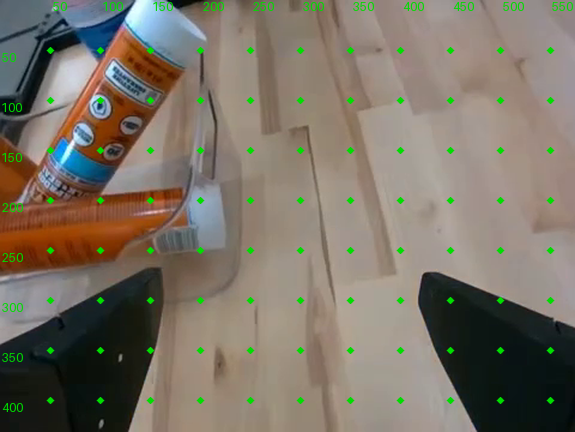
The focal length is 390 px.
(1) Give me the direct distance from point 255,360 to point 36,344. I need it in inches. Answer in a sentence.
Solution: Point 255,360 and point 36,344 sit about 8.9 in from each other.
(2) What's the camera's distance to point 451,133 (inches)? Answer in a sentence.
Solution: The camera sees point 451,133 at a depth of 13.3 in.
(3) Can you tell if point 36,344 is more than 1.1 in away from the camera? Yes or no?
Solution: Yes
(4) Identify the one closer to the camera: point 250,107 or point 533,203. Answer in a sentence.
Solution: Measured from the camera, the closer of point 250,107 and point 533,203 is point 533,203.
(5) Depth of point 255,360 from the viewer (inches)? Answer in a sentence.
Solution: From the lens, point 255,360 is about 10.7 in away.
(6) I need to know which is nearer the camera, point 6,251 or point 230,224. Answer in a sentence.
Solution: Looking at point 6,251 and point 230,224, the camera sits closer to point 6,251.
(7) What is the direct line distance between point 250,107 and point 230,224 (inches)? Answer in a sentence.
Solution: distance from point 250,107 to point 230,224 is roughly 5.6 in
